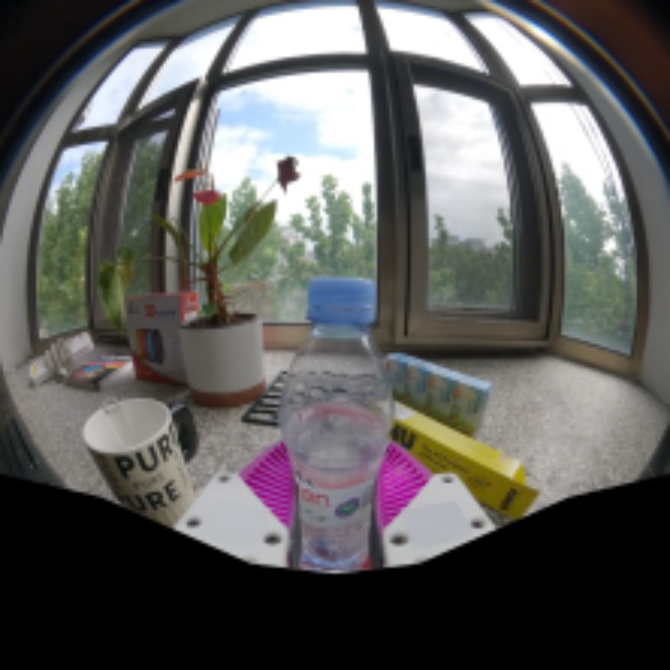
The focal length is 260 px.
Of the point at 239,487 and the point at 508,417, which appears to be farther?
the point at 508,417

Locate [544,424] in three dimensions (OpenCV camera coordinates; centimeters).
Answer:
(38.1, 16.2, 34.0)

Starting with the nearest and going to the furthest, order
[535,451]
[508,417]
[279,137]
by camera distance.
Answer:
[535,451] → [508,417] → [279,137]

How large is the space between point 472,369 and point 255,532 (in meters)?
0.691

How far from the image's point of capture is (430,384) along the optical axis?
401 mm

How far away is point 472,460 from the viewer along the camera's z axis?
0.233m

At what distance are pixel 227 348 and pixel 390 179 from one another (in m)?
0.651

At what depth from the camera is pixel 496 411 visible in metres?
0.412

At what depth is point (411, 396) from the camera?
0.437 meters

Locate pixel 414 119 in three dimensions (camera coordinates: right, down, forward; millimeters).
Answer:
(238, -644, 554)

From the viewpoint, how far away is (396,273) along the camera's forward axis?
0.703m

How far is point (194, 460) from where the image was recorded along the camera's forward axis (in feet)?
0.964

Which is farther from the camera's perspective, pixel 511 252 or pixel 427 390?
pixel 511 252

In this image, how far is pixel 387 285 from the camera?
76.5 centimetres

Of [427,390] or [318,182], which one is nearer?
[427,390]

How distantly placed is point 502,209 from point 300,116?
767mm

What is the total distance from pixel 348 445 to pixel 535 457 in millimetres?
360

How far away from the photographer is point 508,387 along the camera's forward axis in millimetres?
508

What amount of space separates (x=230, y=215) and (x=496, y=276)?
0.905 m

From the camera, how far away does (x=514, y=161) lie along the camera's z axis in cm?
60.9

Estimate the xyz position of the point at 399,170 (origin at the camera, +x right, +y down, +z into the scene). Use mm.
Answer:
(180, -456, 613)

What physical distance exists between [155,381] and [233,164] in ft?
2.412

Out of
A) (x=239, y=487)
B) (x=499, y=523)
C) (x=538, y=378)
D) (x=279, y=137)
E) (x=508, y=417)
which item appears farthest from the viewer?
(x=279, y=137)
